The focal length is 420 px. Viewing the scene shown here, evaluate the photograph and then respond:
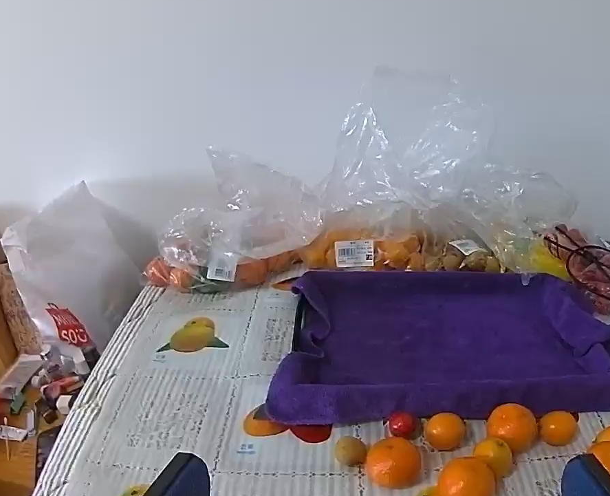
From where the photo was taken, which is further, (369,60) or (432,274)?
(369,60)

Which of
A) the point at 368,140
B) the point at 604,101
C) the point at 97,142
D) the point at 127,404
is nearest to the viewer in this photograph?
the point at 127,404

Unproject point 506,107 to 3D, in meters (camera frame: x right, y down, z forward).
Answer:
(0.296, -0.232, 0.582)

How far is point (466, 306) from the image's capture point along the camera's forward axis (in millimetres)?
497

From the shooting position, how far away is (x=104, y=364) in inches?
17.68

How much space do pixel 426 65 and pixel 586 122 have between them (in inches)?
11.06

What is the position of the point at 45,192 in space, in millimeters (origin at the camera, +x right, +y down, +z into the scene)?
(-509, -132, 714)

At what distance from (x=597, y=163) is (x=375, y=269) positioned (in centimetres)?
43.2

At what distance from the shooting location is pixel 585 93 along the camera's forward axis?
54.7cm

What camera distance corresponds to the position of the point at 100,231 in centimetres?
62.9

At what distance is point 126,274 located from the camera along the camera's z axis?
2.161 feet

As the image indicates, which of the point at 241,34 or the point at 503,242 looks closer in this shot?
the point at 503,242

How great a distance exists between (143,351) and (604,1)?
2.735 ft

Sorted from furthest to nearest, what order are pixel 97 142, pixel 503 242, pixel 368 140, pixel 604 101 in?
pixel 97 142 → pixel 604 101 → pixel 503 242 → pixel 368 140

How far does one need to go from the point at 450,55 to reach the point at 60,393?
820mm

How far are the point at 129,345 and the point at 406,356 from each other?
0.326m

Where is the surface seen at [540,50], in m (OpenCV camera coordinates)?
(0.336, -0.328, 0.534)

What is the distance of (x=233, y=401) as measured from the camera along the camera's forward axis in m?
0.383

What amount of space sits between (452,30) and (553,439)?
0.557m

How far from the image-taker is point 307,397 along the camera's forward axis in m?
0.343

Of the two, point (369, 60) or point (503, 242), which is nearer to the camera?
point (503, 242)

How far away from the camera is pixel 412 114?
0.496 metres

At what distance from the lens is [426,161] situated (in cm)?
48.5
